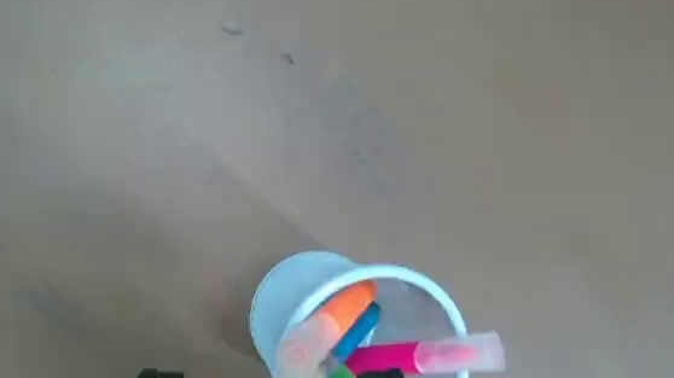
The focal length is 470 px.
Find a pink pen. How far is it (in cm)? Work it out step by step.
Pixel: (477, 353)
Edge pixels: (423, 342), (426, 372)
Span in the image = √((426 - 423)² + (372 - 342)²) = 30 px
True span ≈ 1.3 cm
Depth = focal length × true span / span in the image = 470 × 1.3 / 30 = 20.4 cm
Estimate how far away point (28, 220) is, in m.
0.242
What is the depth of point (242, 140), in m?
0.267
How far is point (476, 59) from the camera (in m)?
0.303
